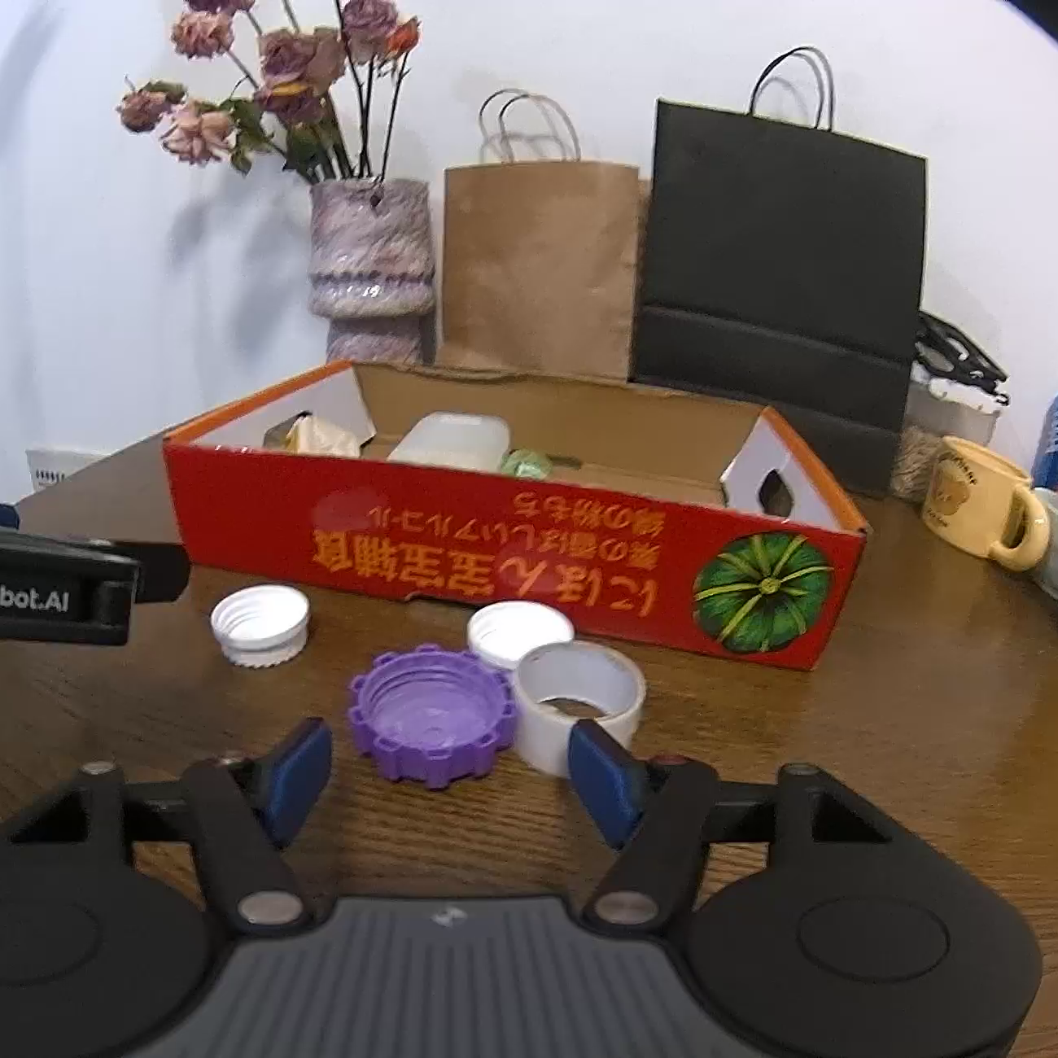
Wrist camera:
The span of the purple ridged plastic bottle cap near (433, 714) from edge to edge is 2.1 inches.
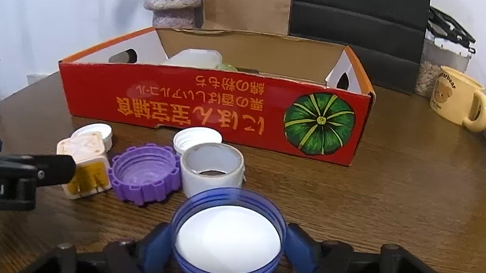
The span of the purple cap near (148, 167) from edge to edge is 1.9 inches.
